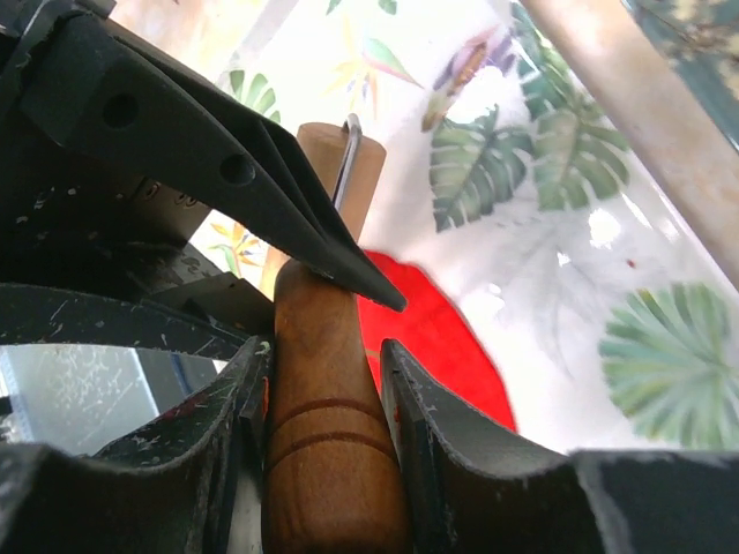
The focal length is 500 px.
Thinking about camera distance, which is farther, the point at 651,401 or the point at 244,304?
the point at 651,401

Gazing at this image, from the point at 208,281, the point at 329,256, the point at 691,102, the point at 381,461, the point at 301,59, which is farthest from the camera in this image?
the point at 301,59

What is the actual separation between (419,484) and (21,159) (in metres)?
0.103

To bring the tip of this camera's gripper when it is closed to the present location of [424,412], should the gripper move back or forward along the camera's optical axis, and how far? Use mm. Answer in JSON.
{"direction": "back", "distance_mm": 58}

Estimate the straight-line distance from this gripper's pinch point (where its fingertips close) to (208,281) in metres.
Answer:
0.054

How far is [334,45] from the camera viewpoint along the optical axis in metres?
0.308

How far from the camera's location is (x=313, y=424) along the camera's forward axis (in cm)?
10.1

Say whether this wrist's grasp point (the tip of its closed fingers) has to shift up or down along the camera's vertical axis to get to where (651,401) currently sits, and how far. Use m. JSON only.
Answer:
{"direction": "down", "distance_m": 0.032}

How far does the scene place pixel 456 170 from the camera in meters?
0.266

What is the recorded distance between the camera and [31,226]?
11.6 cm

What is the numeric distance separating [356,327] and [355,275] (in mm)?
21

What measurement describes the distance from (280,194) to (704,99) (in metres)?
0.177

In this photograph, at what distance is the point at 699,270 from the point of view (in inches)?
8.16

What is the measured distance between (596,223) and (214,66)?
30.2 cm

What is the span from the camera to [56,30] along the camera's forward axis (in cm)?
8.7

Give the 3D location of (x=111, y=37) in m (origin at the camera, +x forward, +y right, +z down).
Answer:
(0.088, -0.047, -0.044)

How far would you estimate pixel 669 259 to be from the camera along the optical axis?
21.3 cm

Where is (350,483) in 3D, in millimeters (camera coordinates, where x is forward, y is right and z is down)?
(89, -4, 37)

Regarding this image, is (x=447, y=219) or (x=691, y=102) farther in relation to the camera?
(x=447, y=219)

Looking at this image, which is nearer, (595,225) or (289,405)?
(289,405)

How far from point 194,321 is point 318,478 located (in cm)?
7.3

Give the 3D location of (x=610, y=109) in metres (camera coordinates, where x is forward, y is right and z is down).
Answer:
(0.223, 0.105, -0.074)

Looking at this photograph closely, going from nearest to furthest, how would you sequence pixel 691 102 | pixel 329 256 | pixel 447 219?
1. pixel 329 256
2. pixel 691 102
3. pixel 447 219

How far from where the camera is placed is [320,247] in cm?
14.9

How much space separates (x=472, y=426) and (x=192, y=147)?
8.4 centimetres

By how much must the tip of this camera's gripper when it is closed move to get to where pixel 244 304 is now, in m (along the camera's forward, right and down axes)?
(0.024, -0.033, -0.012)

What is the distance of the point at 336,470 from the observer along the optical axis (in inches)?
3.59
